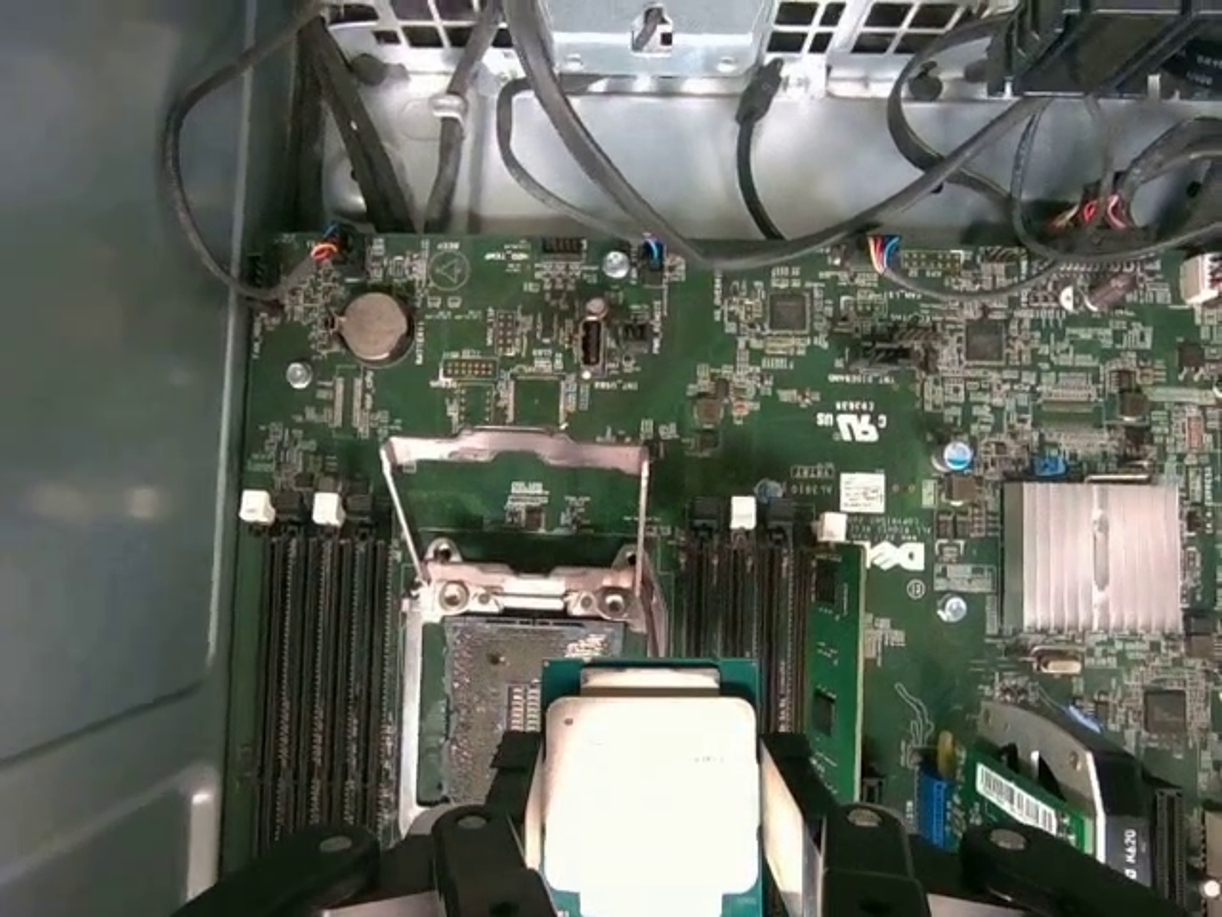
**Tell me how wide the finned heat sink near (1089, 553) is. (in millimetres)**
47

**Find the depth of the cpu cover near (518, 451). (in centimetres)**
22.6

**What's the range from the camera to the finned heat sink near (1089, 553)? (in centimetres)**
20.9

